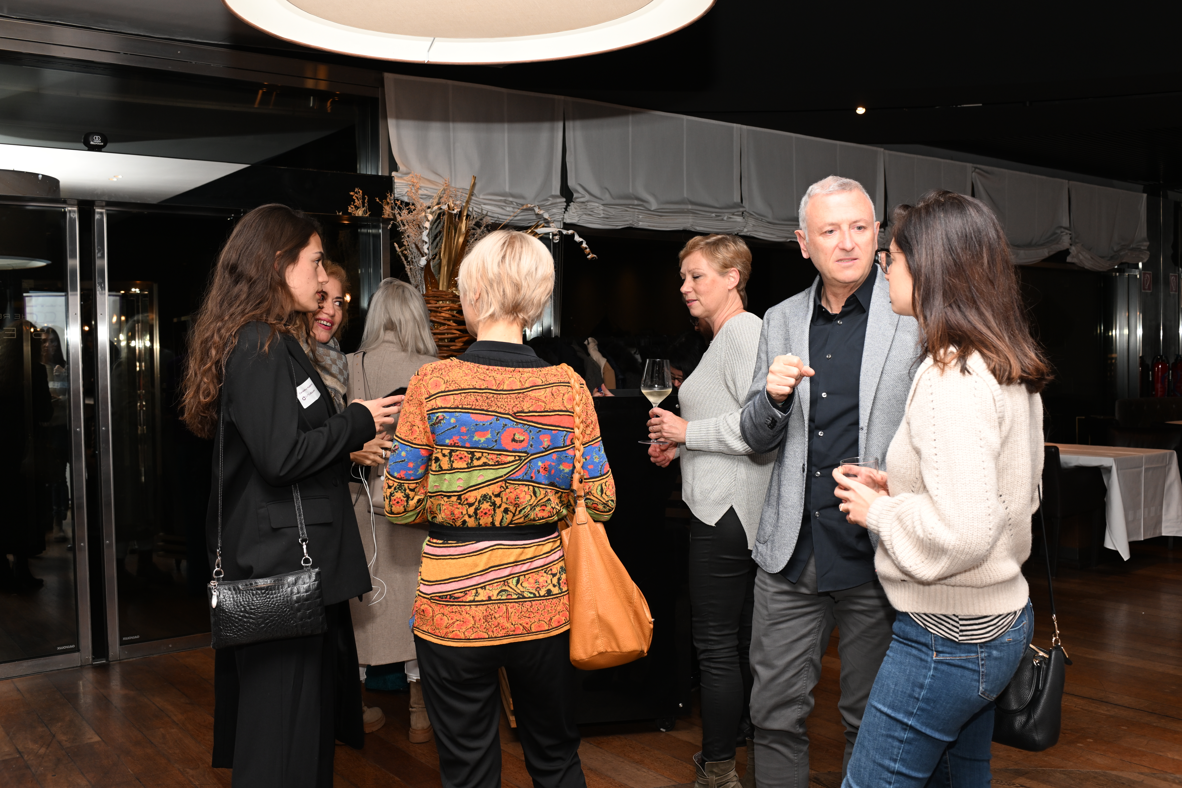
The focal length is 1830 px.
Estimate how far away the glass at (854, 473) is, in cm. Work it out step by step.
Edge pixels: (839, 466), (879, 466)
Physical size ≈ 7.5 cm
Size in the image = 879 − 839 = 40 px
Distance = focal length × physical size ÷ size in the image = 1830 × 7.5 ÷ 40 = 343.1 cm
